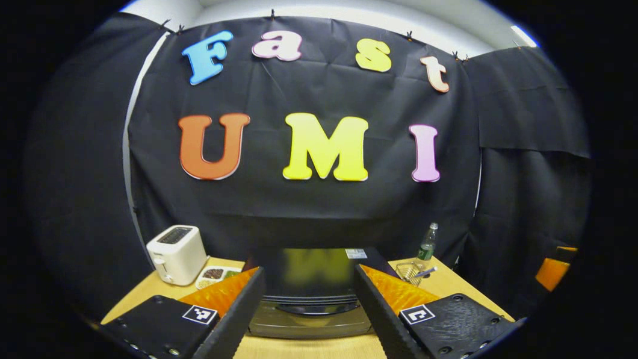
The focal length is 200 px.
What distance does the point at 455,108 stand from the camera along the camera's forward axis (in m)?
0.70

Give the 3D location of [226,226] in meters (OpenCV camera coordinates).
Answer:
(-0.342, 0.193, 0.635)

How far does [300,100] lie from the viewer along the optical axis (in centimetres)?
67.8

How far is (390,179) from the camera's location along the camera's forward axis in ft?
2.37

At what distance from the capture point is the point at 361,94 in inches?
28.30

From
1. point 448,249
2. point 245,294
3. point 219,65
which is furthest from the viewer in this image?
point 448,249

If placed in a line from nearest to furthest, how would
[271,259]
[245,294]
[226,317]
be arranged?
[226,317]
[245,294]
[271,259]

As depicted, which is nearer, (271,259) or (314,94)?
(271,259)

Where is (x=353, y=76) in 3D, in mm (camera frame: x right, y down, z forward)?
(146, -498, 705)

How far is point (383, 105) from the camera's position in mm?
740

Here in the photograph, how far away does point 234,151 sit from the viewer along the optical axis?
2.089 ft

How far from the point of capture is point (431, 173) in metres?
0.74

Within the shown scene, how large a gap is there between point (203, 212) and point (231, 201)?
12.6cm

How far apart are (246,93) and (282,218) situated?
0.55 metres

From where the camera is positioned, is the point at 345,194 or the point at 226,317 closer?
the point at 226,317

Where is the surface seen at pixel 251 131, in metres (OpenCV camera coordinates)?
(-0.243, -0.199, 0.646)

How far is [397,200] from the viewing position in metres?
0.72

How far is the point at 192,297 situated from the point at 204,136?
696mm

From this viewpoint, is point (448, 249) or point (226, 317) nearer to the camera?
point (226, 317)

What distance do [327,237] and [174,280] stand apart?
0.56m

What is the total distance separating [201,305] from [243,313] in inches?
0.99

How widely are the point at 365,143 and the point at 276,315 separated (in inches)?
26.92

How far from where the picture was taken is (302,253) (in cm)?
39.3
